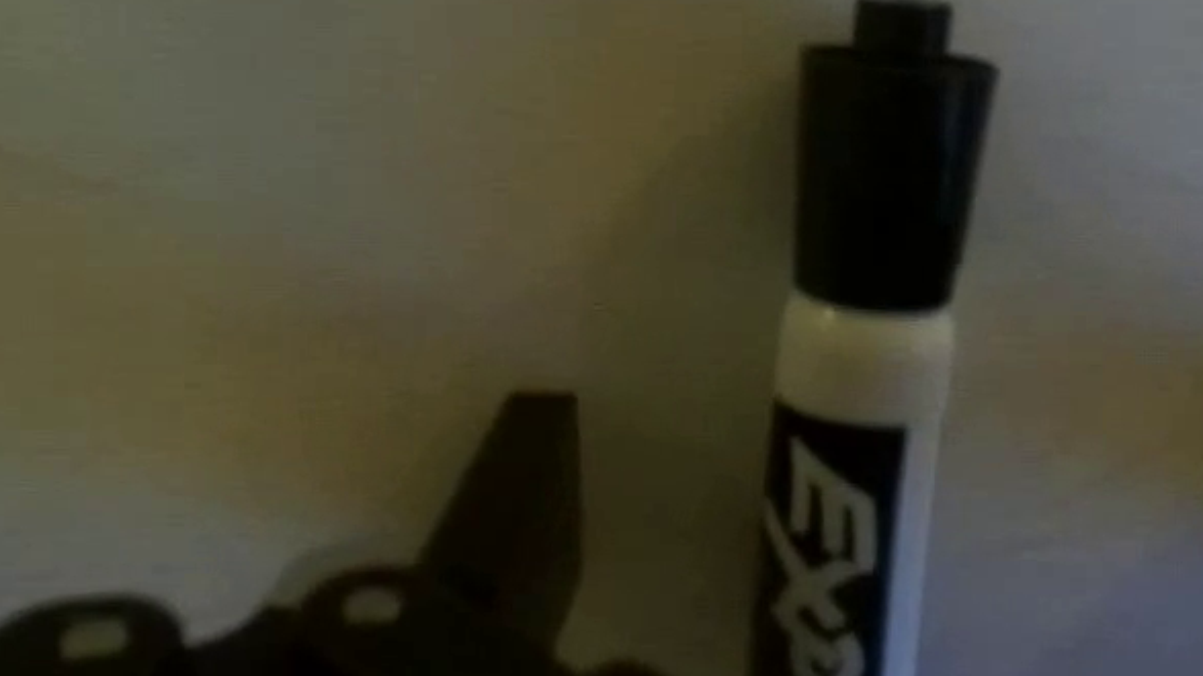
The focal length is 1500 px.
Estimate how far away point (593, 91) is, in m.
0.15
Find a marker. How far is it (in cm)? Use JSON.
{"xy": [890, 132], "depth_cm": 13.7}
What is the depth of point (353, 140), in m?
0.15
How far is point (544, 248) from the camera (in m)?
0.16
